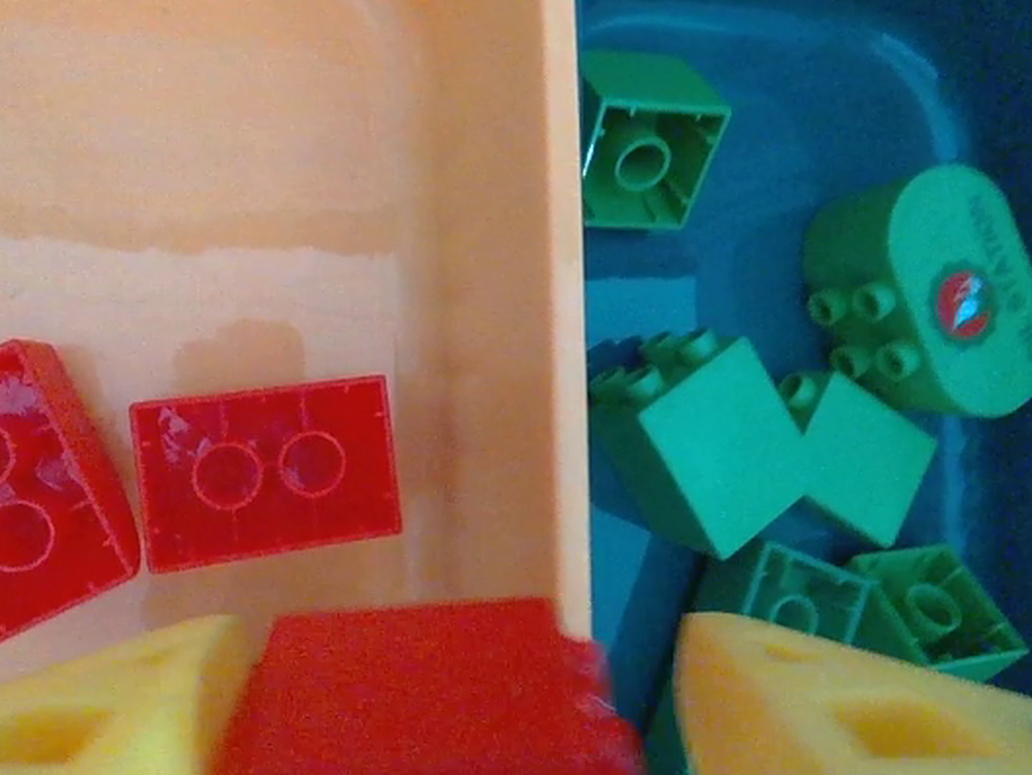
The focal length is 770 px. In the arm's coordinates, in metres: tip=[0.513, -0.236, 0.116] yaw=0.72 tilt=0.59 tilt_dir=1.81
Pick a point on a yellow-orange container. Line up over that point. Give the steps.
Yellow-orange container: at (237, 129)
Going straight down, the gripper lands at: (465, 655)
Error right in the picture ≈ -0.027 m
Error up in the picture ≈ 0.094 m
Picture right, in the arm's axes = (cos(yaw), sin(yaw)) = (cos(0.72), sin(0.72)) = (0.752, 0.659)
Picture up, in the arm's axes = (-sin(yaw), cos(yaw)) = (-0.659, 0.752)
Move = error right · picture right + error up · picture up = -0.027 · (0.752, 0.659) + 0.094 · (-0.659, 0.752) = (-0.082, 0.053) m
Goal = tip + move = (0.513, -0.236) + (-0.082, 0.053) = (0.431, -0.183) m
Distance to move = √((-0.082)² + 0.053²) = 0.098 m
Lined up to begin with (within 0.02 m)? 0.098 ≥ 0.02, so no
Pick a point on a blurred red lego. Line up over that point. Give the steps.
Blurred red lego: at (422, 715)
Going straight down, the gripper lands at: (465, 655)
Error right in the picture ≈ -0.008 m
Error up in the picture ≈ -0.002 m
Picture right, in the arm's axes = (cos(yaw), sin(yaw)) = (cos(0.72), sin(0.72)) = (0.752, 0.659)
Picture up, in the arm's axes = (-sin(yaw), cos(yaw)) = (-0.659, 0.752)
Move = error right · picture right + error up · picture up = -0.008 · (0.752, 0.659) + (-0.002) · (-0.659, 0.752) = (-0.005, -0.007) m
Goal = tip + move = (0.513, -0.236) + (-0.005, -0.007) = (0.508, -0.243) m
Distance to move = √((-0.005)² + (-0.007)²) = 0.009 m
Lined up to begin with (within 0.02 m)? 0.009 < 0.02, so yes
